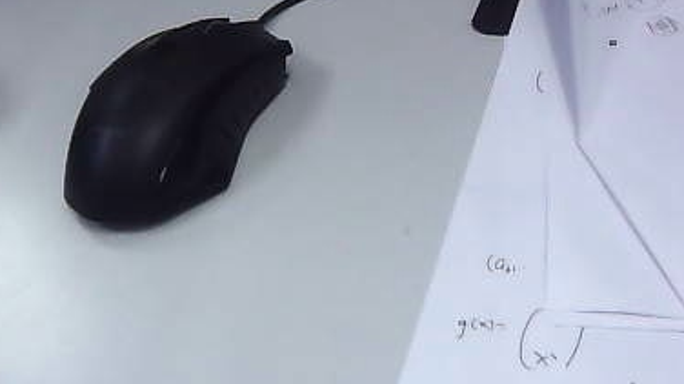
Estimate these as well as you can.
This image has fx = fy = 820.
Width of the black mouse seen at (170, 111) please.
Options: 12.3 cm | 6.1 cm | 24.6 cm
Answer:
6.1 cm
